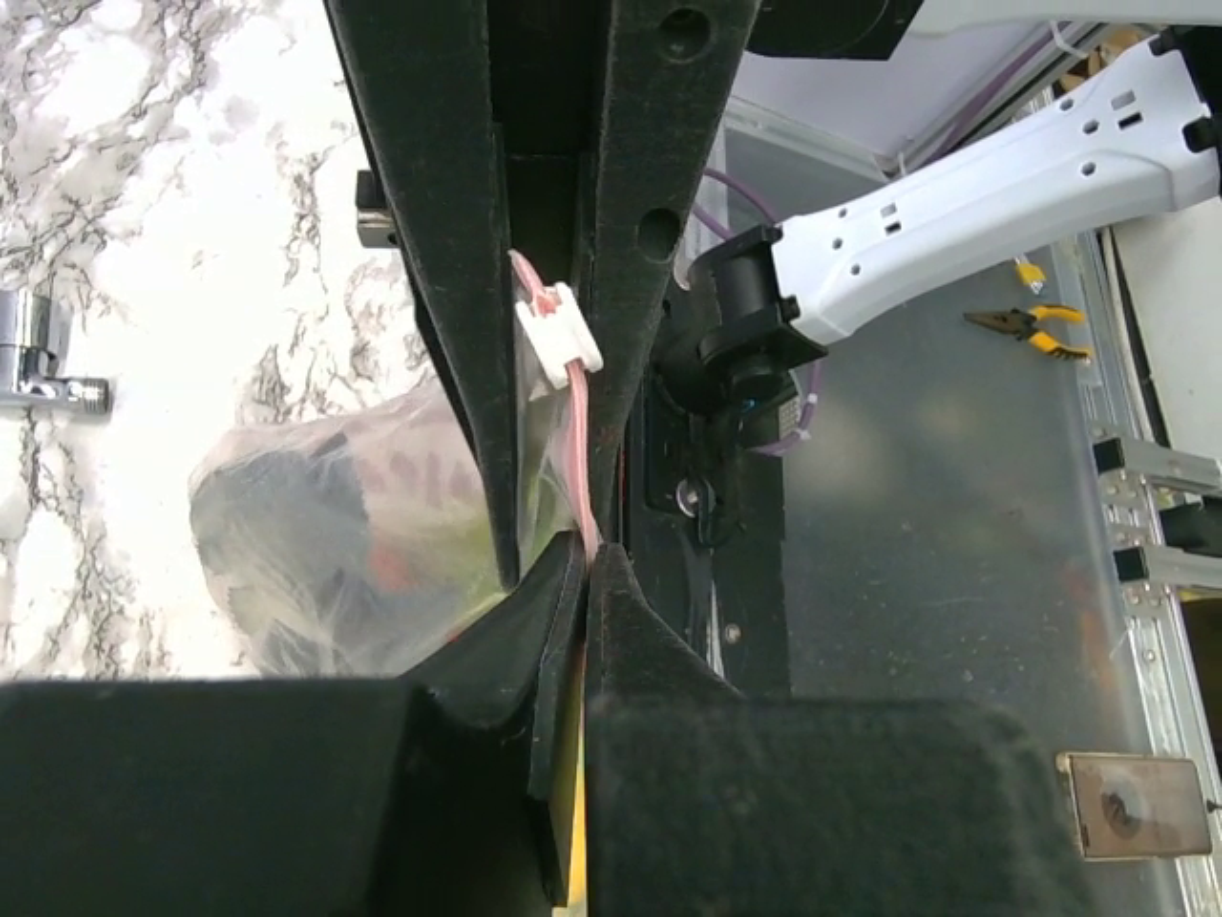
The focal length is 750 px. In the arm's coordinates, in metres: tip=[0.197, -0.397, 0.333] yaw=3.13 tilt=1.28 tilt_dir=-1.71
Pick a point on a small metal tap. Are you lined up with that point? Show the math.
Small metal tap: at (31, 319)
Going straight down, the gripper lands at: (386, 694)
Gap right in the image ≈ -0.199 m
Gap up in the image ≈ 0.172 m
Image right, in the arm's axes = (cos(yaw), sin(yaw)) = (cos(3.13), sin(3.13)) = (-1.000, 0.012)
Image up, in the arm's axes = (-sin(yaw), cos(yaw)) = (-0.012, -1.000)
Move = gap right × image right + gap up × image up = -0.199 × (-1.000, 0.012) + 0.172 × (-0.012, -1.000) = (0.197, -0.174) m
Target = tip + move = (0.197, -0.397) + (0.197, -0.174) = (0.394, -0.571) m
Length of the move = √(0.197² + (-0.174)²) = 0.263 m
Lined up (within 0.02 m)? 0.263 ≥ 0.02, so no
